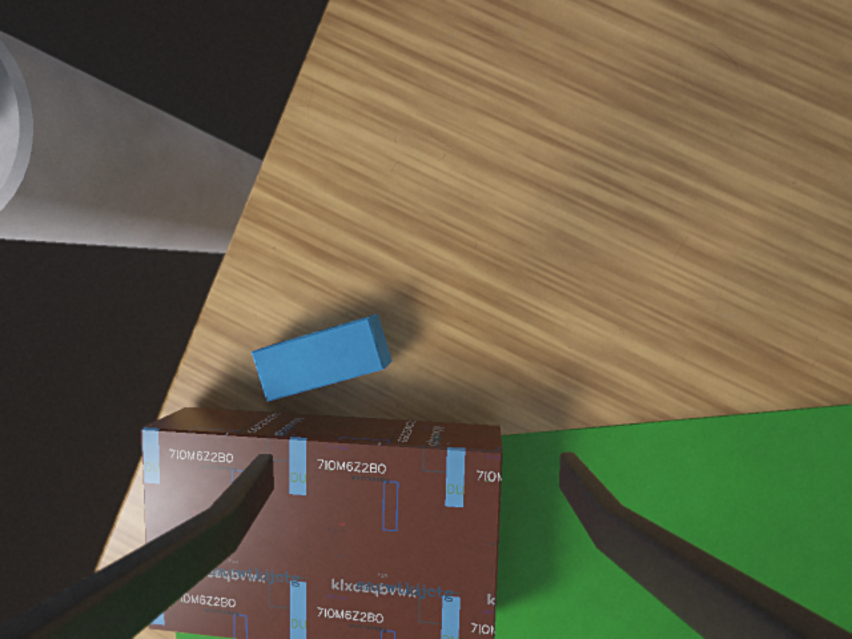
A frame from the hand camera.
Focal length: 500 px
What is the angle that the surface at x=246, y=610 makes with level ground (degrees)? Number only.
0
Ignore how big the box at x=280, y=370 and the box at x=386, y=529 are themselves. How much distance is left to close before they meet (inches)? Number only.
0.3
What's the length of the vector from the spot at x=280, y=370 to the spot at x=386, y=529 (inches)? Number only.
2.9
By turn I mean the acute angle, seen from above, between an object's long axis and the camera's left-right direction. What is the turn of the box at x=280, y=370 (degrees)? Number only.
17
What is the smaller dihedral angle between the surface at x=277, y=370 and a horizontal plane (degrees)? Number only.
0
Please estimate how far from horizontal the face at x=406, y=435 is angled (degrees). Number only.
90
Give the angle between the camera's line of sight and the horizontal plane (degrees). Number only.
81
